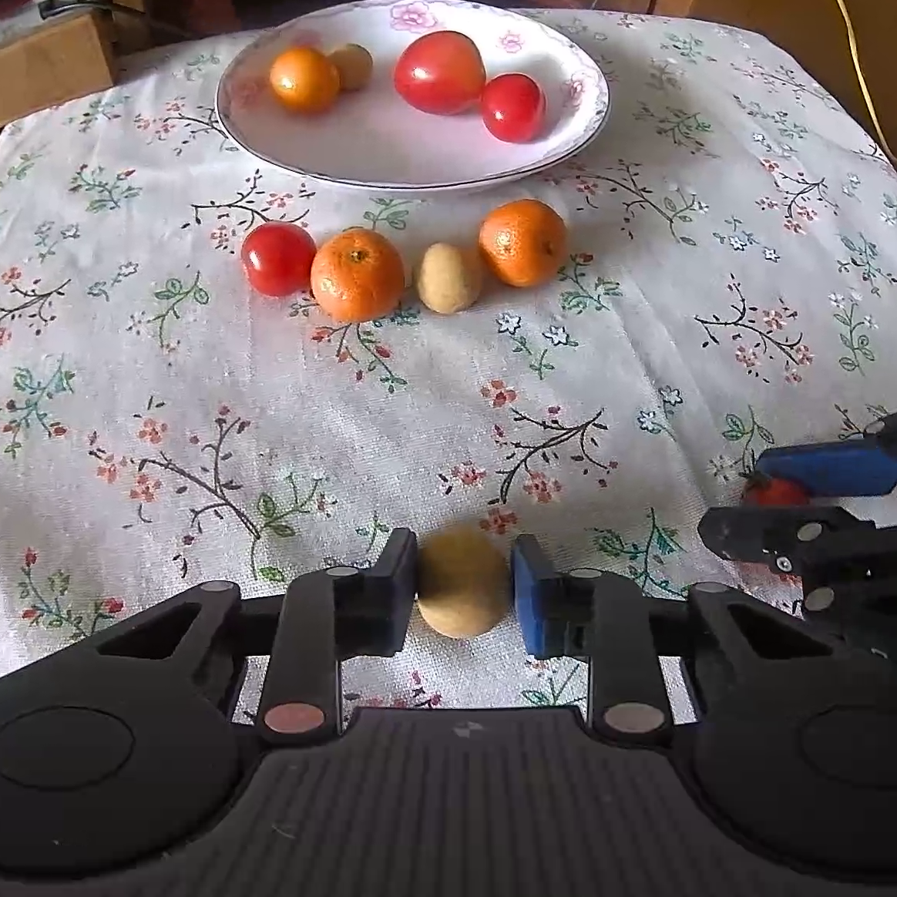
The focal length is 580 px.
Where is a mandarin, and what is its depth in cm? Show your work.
Location: (357, 275)
Edge pixels: (309, 281), (403, 268)
Size in the image = √((403 − 309)² + (281 − 268)²) = 95 px
Actual size ≈ 3.3 cm
Depth = focal length × actual size / size in the image = 580 × 3.3 / 95 = 20.1 cm
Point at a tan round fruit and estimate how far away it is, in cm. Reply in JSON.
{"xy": [460, 579], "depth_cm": 14.0}
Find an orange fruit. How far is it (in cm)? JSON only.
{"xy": [302, 79], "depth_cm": 22.6}
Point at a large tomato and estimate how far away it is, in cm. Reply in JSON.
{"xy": [437, 74], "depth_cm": 22.8}
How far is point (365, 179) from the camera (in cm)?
22.8
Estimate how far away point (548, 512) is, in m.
0.181
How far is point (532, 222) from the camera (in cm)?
19.8
